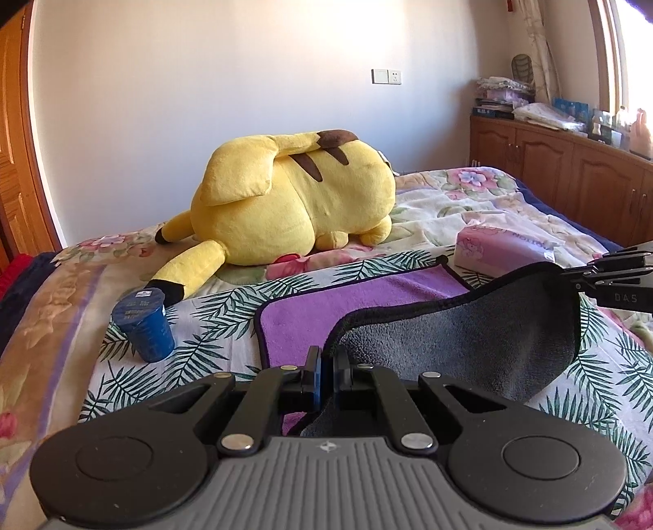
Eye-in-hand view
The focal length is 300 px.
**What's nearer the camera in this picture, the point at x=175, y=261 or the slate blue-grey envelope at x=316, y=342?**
not in view

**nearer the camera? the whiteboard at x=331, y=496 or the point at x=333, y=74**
whiteboard not found

